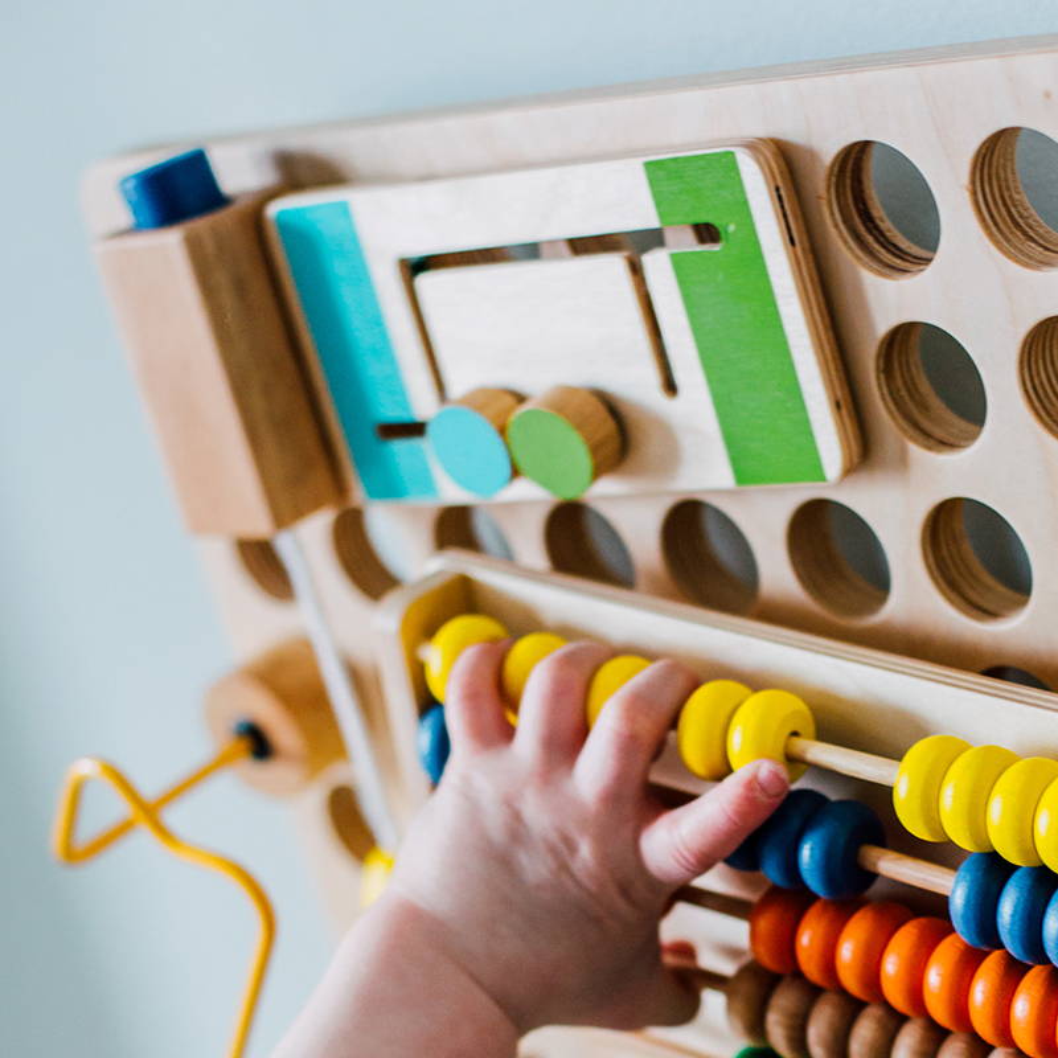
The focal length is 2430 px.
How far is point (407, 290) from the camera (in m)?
0.66
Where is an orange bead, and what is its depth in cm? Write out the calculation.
Location: (868, 947)
Endpoints: (852, 995), (884, 899)
Span in the image = √((884 - 852)² + (995 - 899)²) = 101 px
True span ≈ 2.5 cm
Distance = focal length · true span / span in the image = 2430 · 2.5 / 101 = 60.1 cm
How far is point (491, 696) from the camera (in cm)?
65.2
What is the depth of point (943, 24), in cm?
61.4
